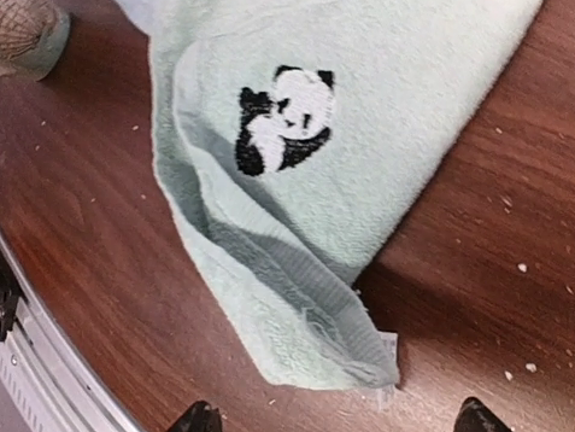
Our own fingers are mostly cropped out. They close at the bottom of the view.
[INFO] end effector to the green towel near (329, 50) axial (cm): 13.3
